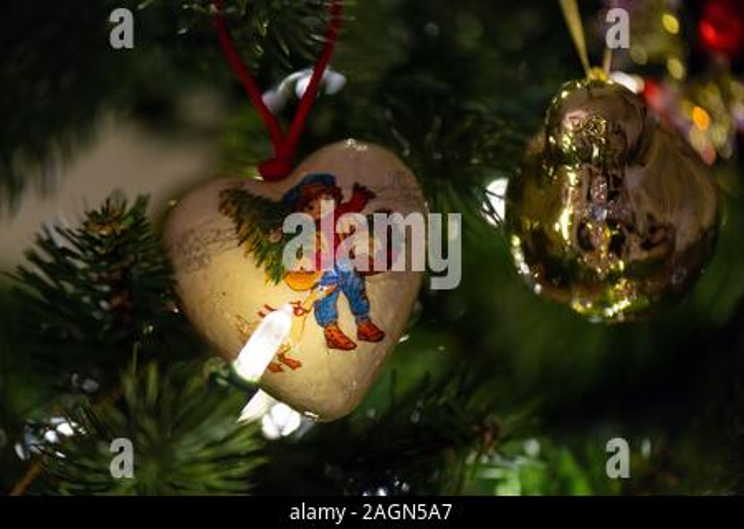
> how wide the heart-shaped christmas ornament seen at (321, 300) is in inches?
I'd say 2.9 inches.
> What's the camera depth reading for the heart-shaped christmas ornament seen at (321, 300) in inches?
19.5 inches, roughly.
